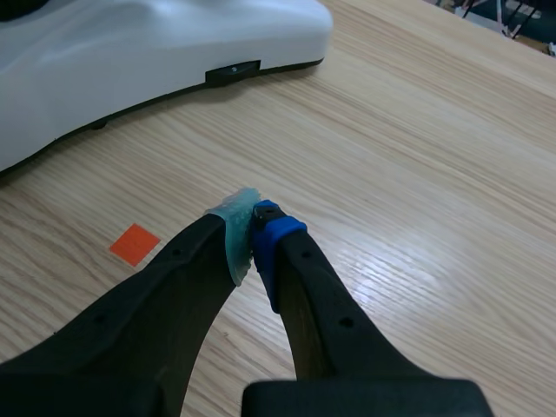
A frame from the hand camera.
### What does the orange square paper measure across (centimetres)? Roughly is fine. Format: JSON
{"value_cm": 2}

